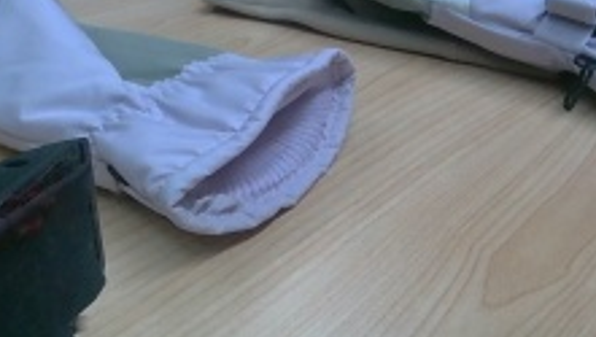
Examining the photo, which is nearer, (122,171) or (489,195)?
(122,171)

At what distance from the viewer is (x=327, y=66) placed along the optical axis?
9.20 inches

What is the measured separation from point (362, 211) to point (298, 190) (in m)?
0.026

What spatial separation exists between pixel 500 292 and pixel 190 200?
0.103 meters

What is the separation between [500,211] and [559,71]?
0.114m

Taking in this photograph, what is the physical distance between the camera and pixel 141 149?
0.199 metres

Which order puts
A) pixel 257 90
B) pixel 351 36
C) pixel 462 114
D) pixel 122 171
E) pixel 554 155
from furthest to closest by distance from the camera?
pixel 351 36 → pixel 462 114 → pixel 554 155 → pixel 257 90 → pixel 122 171

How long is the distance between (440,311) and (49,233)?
0.423 feet

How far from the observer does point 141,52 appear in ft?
1.013

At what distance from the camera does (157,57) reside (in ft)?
0.990

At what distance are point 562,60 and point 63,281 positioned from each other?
26.6cm

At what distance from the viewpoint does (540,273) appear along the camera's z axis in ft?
0.618

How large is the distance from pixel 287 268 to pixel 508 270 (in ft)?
0.237

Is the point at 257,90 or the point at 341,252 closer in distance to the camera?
the point at 341,252

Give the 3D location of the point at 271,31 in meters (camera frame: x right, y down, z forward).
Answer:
(-0.017, -0.089, 0.378)

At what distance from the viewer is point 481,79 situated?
12.43 inches

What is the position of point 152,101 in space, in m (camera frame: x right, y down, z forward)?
(-0.055, -0.026, 0.226)

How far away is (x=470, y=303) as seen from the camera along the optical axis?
0.179 m

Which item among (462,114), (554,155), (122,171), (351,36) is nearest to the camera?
(122,171)

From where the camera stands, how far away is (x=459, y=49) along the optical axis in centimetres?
33.2

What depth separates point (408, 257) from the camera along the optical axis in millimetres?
196

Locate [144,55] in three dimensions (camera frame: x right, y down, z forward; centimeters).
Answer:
(-7.9, -5.9, 30.6)

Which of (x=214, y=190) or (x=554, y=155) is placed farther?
(x=554, y=155)
